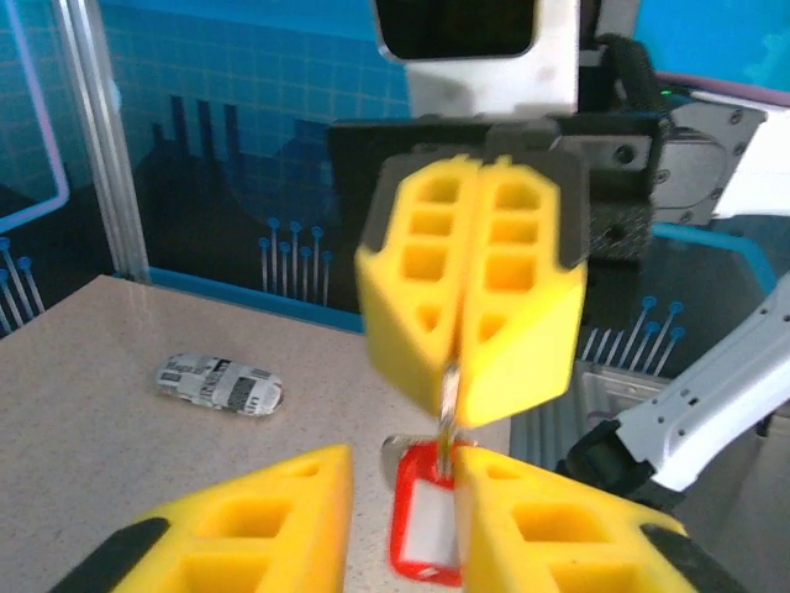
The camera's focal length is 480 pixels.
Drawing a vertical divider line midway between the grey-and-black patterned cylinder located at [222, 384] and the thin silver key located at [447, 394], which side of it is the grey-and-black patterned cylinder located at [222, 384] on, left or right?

left

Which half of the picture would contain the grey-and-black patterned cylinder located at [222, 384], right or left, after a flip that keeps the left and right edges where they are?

left

